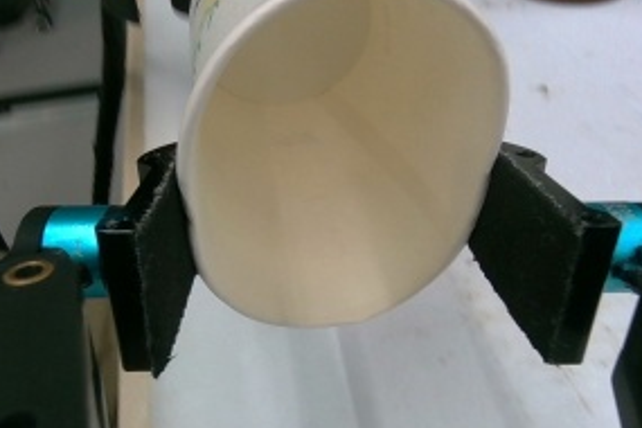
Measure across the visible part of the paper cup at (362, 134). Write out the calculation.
Real size ≈ 5.9 cm
Endpoints: (185, 119), (497, 146)
Size in pixels = sqrt((497 - 185)^2 + (146 - 119)^2) = 313 px
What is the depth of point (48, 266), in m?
0.07
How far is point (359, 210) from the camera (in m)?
0.12
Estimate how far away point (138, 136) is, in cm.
31.7
